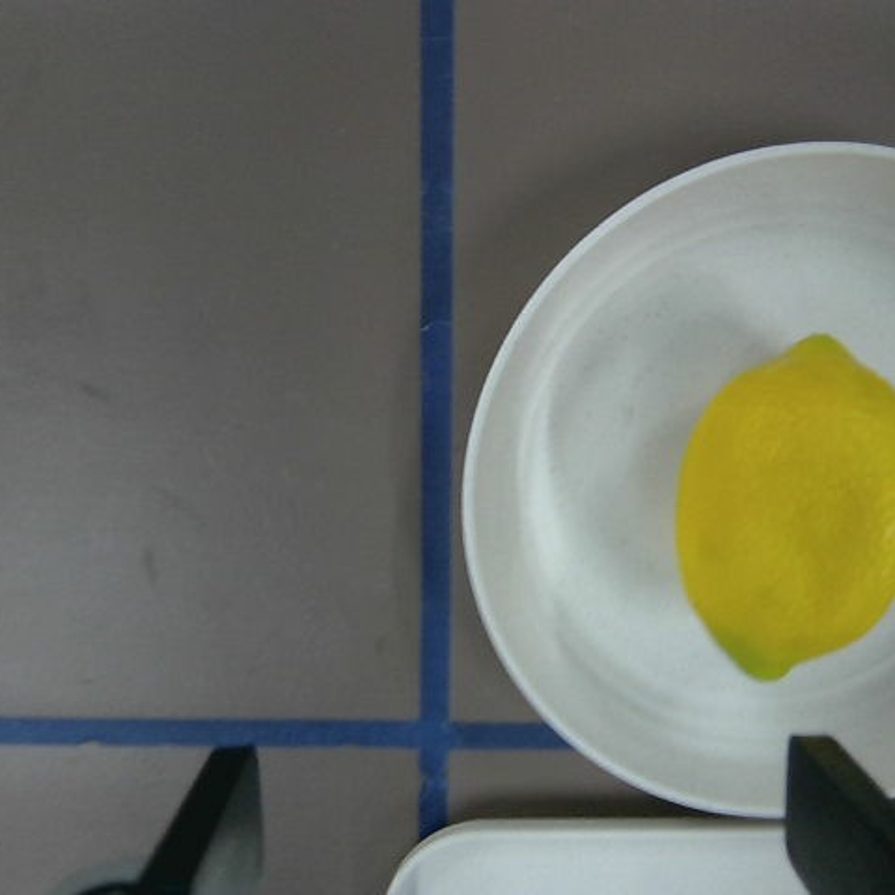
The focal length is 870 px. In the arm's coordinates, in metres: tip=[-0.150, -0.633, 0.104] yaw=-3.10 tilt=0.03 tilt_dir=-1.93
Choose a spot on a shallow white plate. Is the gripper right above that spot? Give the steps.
Shallow white plate: at (873, 247)
Where the gripper would land: (491, 616)
Gap right in the picture ≈ 0.116 m
Gap up in the picture ≈ 0.107 m
Picture right, in the arm's axes = (cos(yaw), sin(yaw)) = (cos(-3.10), sin(-3.10)) = (-0.999, -0.042)
Picture up, in the arm's axes = (-sin(yaw), cos(yaw)) = (0.042, -0.999)
Move = gap right × picture right + gap up × picture up = 0.116 × (-0.999, -0.042) + 0.107 × (0.042, -0.999) = (-0.111, -0.112) m
New position = tip + move = (-0.150, -0.633) + (-0.111, -0.112) = (-0.261, -0.745) m
Distance to move = √((-0.111)² + (-0.112)²) = 0.158 m
Lined up (within 0.02 m)? 0.158 ≥ 0.02, so no
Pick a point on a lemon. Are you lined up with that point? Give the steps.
Lemon: at (804, 495)
Where the gripper would land: (491, 616)
Gap right in the picture ≈ 0.077 m
Gap up in the picture ≈ 0.040 m
Picture right, in the arm's axes = (cos(yaw), sin(yaw)) = (cos(-3.10), sin(-3.10)) = (-0.999, -0.042)
Picture up, in the arm's axes = (-sin(yaw), cos(yaw)) = (0.042, -0.999)
Move = gap right × picture right + gap up × picture up = 0.077 × (-0.999, -0.042) + 0.040 × (0.042, -0.999) = (-0.075, -0.043) m
New position = tip + move = (-0.150, -0.633) + (-0.075, -0.043) = (-0.225, -0.676) m
Distance to move = √((-0.075)² + (-0.043)²) = 0.086 m
Lined up (within 0.02 m)? 0.086 ≥ 0.02, so no
